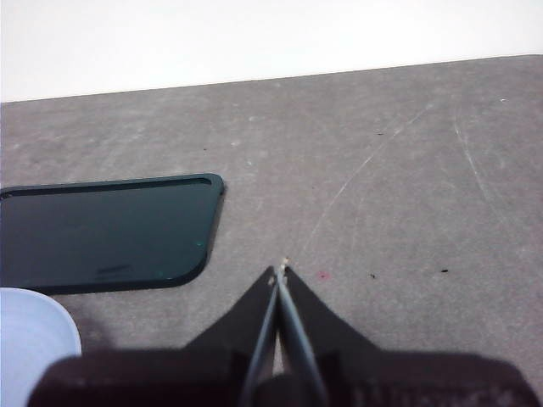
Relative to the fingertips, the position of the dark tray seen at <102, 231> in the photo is higher.
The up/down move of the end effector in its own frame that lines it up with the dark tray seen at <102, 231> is 8.3 centimeters down.
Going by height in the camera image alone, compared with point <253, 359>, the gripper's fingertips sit higher.
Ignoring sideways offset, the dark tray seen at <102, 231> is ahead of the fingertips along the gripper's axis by 21.9 centimeters.
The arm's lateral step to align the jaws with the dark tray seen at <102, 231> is 16.4 centimeters left.
